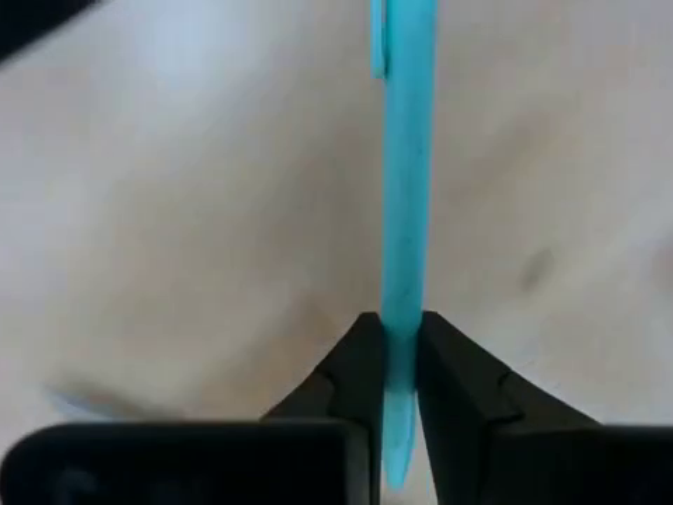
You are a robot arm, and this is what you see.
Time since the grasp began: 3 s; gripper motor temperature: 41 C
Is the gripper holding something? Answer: Yes, it is.
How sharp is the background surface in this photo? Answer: It is blurry and out of focus.
For my depth test, please say which of the point @ <400, 330> and pixel <589, 286> is the farther object. Answer: pixel <589, 286>
Which is closer to where the photo was taken from, pixel <452, 232> or the teal pen @ <403, 167>? Answer: the teal pen @ <403, 167>
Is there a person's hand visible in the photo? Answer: No, there is no person's hand in view.
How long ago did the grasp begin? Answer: 3 s ago
